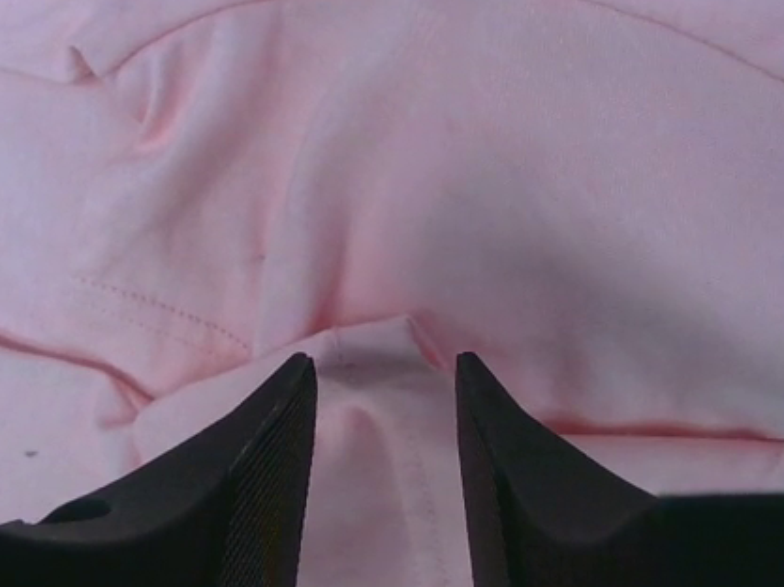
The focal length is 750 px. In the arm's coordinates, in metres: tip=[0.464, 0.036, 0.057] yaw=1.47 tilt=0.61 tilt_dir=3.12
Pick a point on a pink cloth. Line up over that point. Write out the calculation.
Pink cloth: at (617, 108)
Where the gripper would land: (390, 345)
Gap right in the image ≈ 0.042 m
Gap up in the image ≈ 0.051 m
Image right, in the arm's axes = (cos(yaw), sin(yaw)) = (cos(1.47), sin(1.47)) = (0.101, 0.995)
Image up, in the arm's axes = (-sin(yaw), cos(yaw)) = (-0.995, 0.101)
Move = gap right * image right + gap up * image up = 0.042 * (0.101, 0.995) + 0.051 * (-0.995, 0.101) = (-0.047, 0.047) m
Goal = tip + move = (0.464, 0.036) + (-0.047, 0.047) = (0.417, 0.083) m
Distance to move = sqrt((-0.047)^2 + 0.047^2) = 0.066 m
Already lined up (within 0.02 m)? 0.066 >= 0.02, so no
